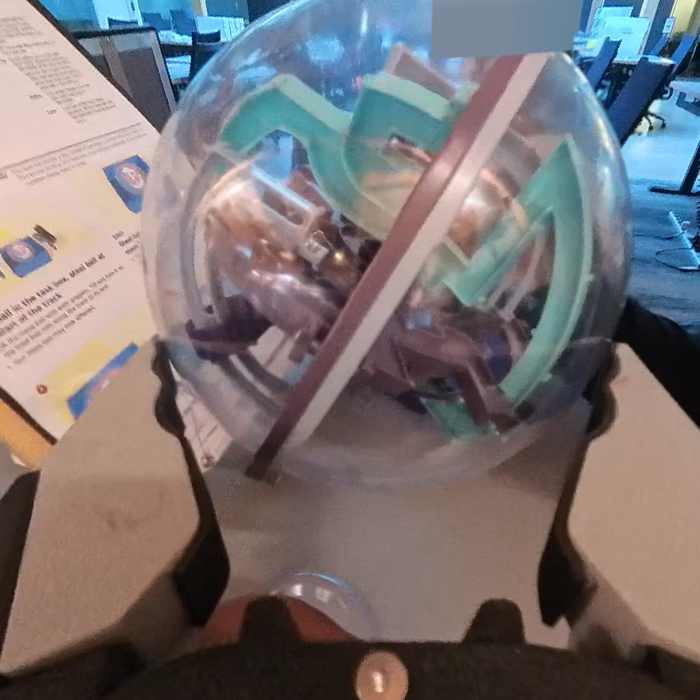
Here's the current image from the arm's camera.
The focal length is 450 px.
The maze ball at (x=373, y=210) is how far from the camera (cm)?
9.8
How far off is the spot at (x=551, y=604) from whoever took this picture (cm)?
7.0
Checking: how far is the spot at (x=536, y=427) from the maze ball at (x=373, y=210) (cm)?
6.9
